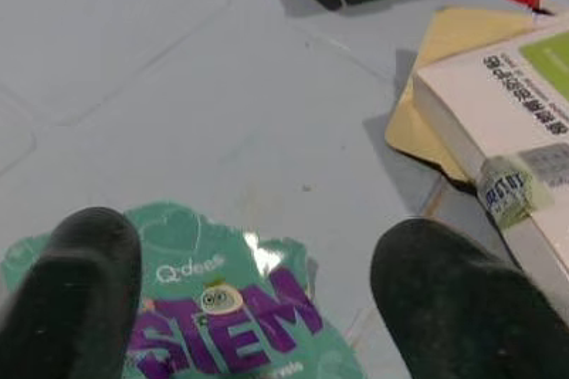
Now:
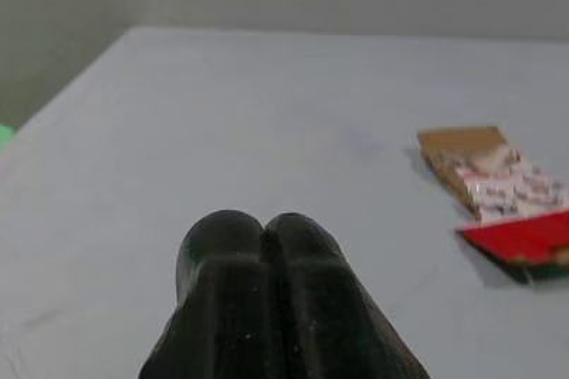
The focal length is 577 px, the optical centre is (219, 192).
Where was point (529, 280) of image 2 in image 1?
[343, 4]
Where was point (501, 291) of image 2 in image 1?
[306, 19]
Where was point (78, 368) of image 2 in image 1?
out of view
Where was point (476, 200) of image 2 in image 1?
out of view
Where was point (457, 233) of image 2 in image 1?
out of view
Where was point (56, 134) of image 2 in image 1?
out of view
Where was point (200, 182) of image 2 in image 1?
out of view
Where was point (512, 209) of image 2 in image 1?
out of view
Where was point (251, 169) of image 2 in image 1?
out of view
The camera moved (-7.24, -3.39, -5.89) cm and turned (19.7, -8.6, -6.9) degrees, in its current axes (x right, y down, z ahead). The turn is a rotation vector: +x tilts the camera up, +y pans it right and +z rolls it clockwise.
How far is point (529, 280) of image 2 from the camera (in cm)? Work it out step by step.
Match in image 1: (343, 4)
Lens distortion: small
With the camera's turn undone = (343, 4) rotated by (-19.7, 8.6, 6.9) degrees = (440, 226)
Parallax in x = 440 - 529 = -89 px
Pixels from centre = 440 - 219 = 221 px
Depth = (focal length × move right - pixels from centre × move ahead) / parallax = (577 × (-7.24) - 221 × (-5.89)) / (-89) = (-4177.48 - (-1301.69)) / (-89) = -2875.79 / (-89) = 32.3 cm
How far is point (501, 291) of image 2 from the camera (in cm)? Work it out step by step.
Match in image 1: (306, 19)
Lens distortion: small
With the camera's turn undone = (306, 19) rotated by (-19.7, 8.6, 6.9) degrees = (401, 237)
Parallax in x = 401 - 501 = -100 px
Pixels from centre = 401 - 219 = 182 px
Depth = (focal length × move right - pixels from centre × move ahead) / parallax = (577 × (-7.24) - 182 × (-5.89)) / (-100) = (-4177.48 - (-1071.98)) / (-100) = -3105.5 / (-100) = 31.1 cm
